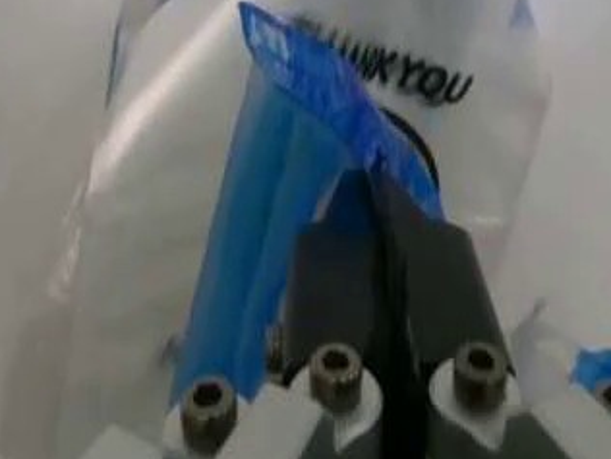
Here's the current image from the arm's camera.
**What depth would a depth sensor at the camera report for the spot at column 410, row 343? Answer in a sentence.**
The camera is 9.3 cm from the spot at column 410, row 343.

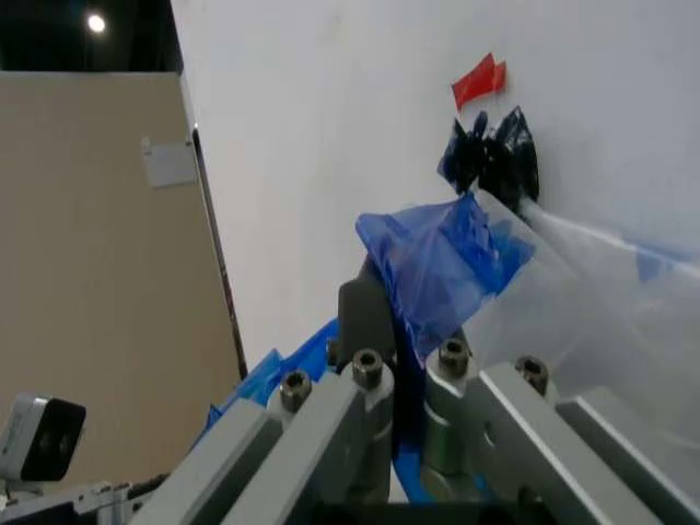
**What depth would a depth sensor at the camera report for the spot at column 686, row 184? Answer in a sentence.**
The camera is 26.2 cm from the spot at column 686, row 184.

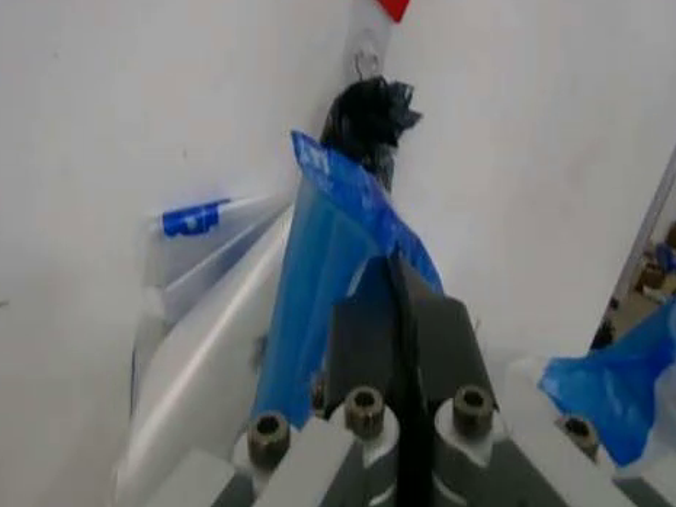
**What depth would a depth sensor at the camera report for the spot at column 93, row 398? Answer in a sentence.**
The camera is 37.8 cm from the spot at column 93, row 398.

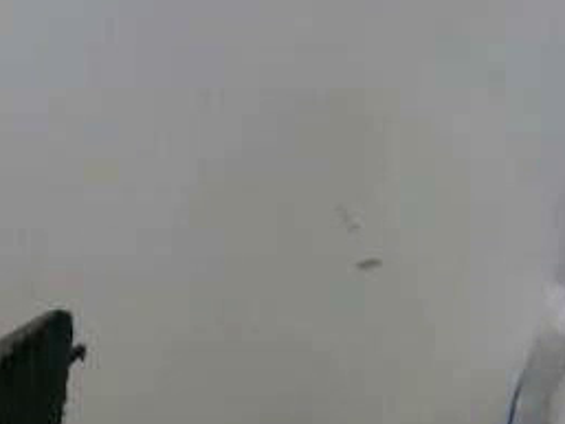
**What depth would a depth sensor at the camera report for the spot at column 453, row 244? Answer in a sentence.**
The camera is 35.2 cm from the spot at column 453, row 244.

